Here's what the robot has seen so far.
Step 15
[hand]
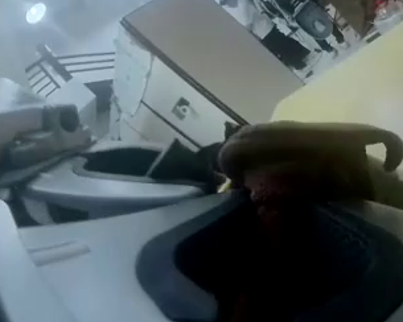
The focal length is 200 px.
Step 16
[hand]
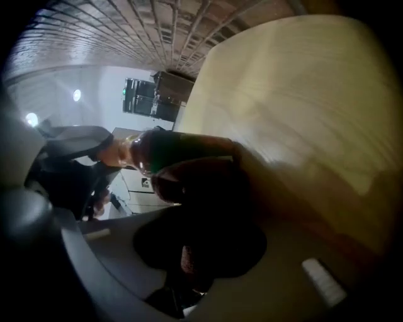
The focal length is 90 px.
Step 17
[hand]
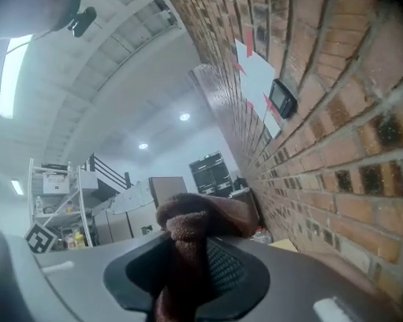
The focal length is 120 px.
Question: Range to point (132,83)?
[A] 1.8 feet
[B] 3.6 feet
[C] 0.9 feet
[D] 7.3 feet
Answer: B

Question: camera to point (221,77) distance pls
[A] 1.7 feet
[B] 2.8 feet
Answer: B

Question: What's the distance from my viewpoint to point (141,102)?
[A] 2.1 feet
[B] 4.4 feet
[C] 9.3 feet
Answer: B

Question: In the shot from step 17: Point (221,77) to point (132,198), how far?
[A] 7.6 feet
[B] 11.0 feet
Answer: A

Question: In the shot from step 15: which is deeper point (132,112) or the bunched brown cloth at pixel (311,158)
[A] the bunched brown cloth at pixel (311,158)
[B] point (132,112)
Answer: B

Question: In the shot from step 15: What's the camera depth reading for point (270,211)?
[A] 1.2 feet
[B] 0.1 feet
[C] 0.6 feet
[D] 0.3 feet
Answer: D

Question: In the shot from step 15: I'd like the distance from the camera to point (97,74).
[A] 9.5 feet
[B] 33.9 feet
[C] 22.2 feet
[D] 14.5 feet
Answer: D

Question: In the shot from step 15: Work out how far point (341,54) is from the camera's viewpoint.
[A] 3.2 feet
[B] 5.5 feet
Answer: B

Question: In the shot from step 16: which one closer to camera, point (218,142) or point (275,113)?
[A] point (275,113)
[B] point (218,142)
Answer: A

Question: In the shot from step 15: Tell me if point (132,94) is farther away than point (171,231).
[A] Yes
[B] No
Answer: A

